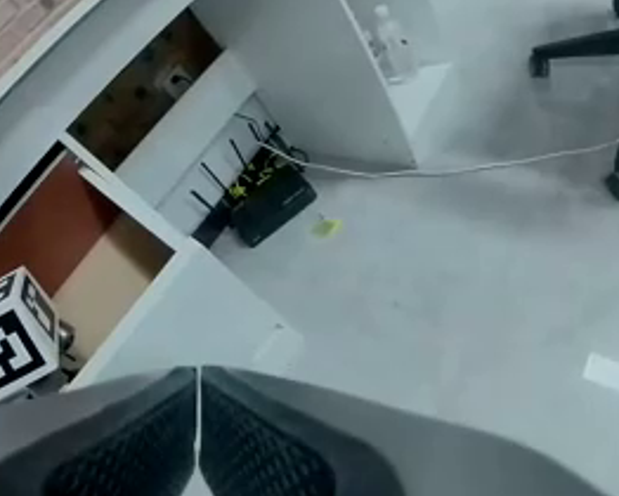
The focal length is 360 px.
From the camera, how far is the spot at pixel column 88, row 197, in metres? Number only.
0.412

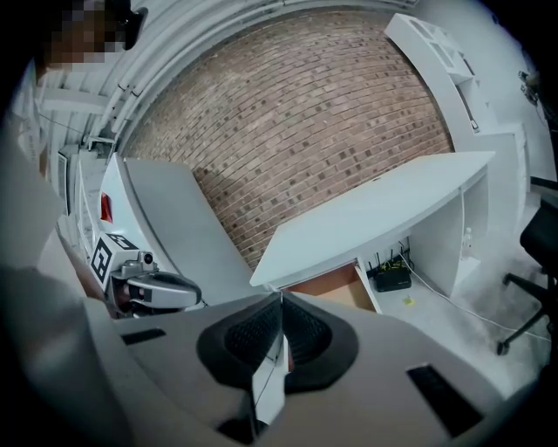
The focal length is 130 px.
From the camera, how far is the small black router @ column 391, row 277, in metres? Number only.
0.782

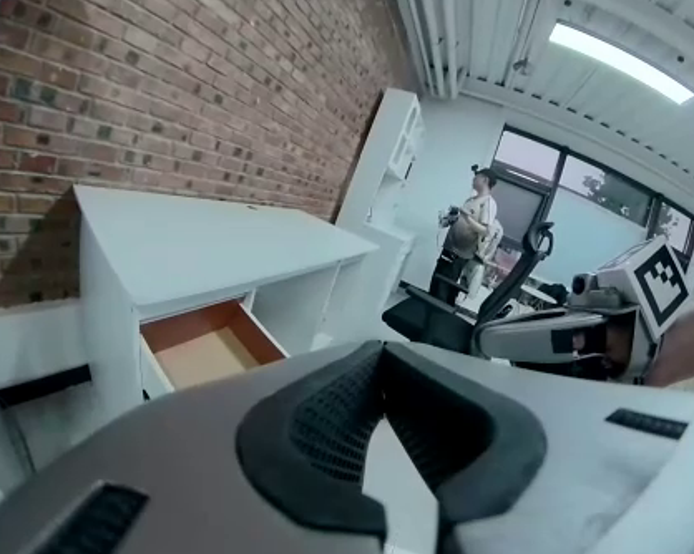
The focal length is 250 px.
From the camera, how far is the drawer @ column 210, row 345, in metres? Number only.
0.657

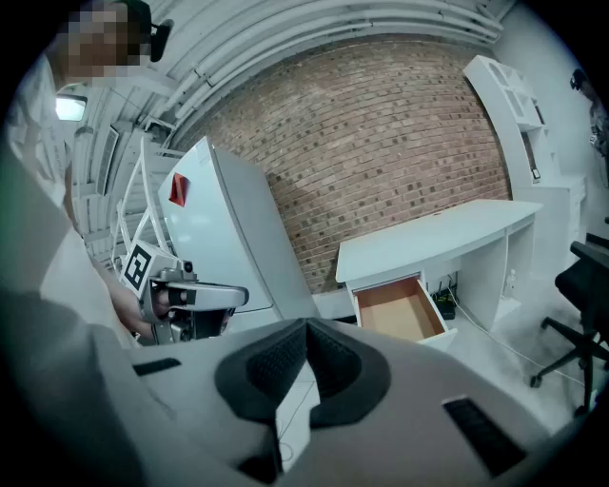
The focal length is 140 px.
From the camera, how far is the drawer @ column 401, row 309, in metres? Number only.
0.549

